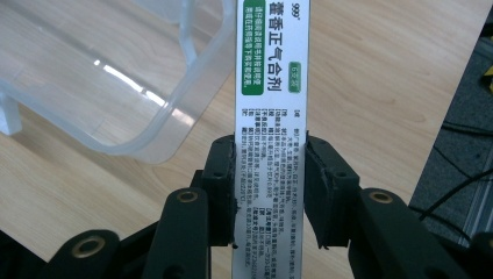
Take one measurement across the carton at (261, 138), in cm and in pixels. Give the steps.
Physical span ≈ 2.9 cm
Opposite edges: (231, 138), (306, 140)
Span in the image = sqrt((306 - 231)^2 + (140 - 138)^2) = 75 px
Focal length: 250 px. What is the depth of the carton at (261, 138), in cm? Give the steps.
Distance from the camera = focal length * physical span / span in the image = 250 * 2.9 / 75 = 9.7 cm
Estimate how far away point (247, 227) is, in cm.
9.6
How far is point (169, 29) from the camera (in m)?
0.326
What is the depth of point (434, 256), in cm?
5.0
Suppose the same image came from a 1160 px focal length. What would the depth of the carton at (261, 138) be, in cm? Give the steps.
Distance from the camera = focal length * physical span / span in the image = 1160 * 2.9 / 75 = 44.9 cm
